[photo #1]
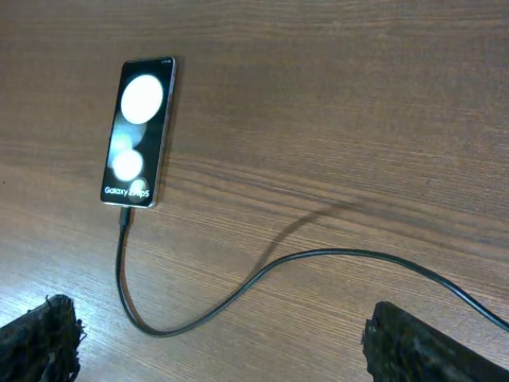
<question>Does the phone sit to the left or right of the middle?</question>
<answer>left</answer>
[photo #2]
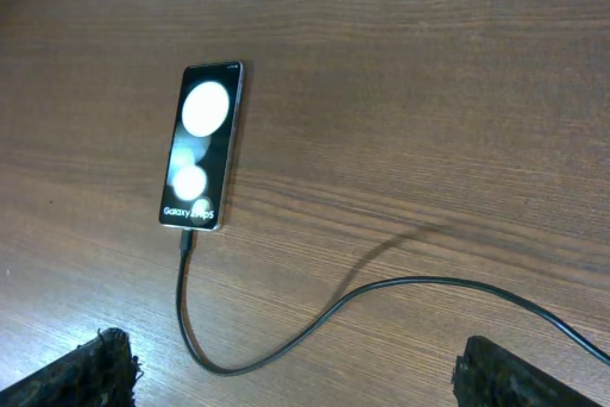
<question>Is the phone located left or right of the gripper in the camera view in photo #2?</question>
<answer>left</answer>
